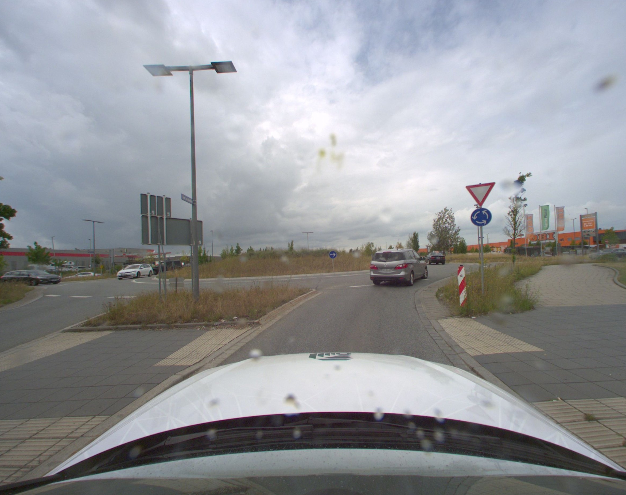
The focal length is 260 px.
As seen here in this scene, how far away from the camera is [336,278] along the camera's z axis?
14743 mm

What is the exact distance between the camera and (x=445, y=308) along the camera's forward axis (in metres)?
6.62

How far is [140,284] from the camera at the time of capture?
60.1 ft

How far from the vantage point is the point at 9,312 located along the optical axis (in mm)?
9660

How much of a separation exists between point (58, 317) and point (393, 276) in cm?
1093

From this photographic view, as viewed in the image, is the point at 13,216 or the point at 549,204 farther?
the point at 549,204

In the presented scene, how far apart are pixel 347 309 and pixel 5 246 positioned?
18.0 m

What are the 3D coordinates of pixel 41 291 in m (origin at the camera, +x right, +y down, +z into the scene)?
(-17.59, 2.84, 17.77)

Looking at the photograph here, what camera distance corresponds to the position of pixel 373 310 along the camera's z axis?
6786 millimetres

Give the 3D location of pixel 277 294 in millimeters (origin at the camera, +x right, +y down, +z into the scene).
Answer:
(-1125, 1499, 8368)

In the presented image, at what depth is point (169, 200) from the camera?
8741 millimetres

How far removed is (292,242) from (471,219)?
21.4m

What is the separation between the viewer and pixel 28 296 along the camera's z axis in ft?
47.6

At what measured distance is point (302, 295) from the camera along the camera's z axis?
8.84m

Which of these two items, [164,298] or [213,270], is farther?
[213,270]

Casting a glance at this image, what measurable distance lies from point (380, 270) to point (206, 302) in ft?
22.2

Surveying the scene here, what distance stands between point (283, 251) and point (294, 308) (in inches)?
747

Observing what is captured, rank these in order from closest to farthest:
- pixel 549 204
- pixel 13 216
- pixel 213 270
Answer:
pixel 13 216
pixel 213 270
pixel 549 204

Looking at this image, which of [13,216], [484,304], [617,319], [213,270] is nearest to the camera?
[617,319]

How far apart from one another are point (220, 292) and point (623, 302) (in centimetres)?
1067

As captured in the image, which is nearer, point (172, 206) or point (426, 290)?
point (172, 206)

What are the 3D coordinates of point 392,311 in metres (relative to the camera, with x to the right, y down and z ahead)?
(2.11, 1.66, 6.68)

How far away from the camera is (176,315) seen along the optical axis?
624cm
